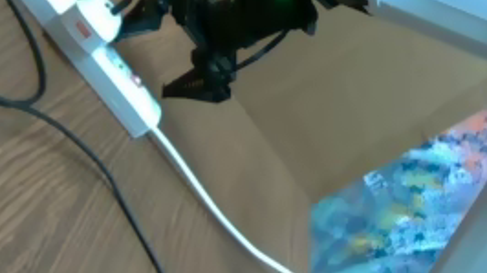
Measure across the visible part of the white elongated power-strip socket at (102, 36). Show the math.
Physical size ≈ 6.1 cm
Edges: (72, 61), (119, 23)
Size in pixels = sqrt((119 - 72)^2 + (61 - 23)^2) = 60 px
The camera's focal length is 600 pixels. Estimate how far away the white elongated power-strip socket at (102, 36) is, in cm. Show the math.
Distance from the camera = focal length * physical size / size in pixels = 600 * 6.1 / 60 = 61.0 cm
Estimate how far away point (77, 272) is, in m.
0.448
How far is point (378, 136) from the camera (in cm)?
105.0
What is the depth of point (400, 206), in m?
1.119
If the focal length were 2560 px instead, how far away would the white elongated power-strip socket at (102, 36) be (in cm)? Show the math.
Distance from the camera = focal length * physical size / size in pixels = 2560 * 6.1 / 60 = 260.3 cm
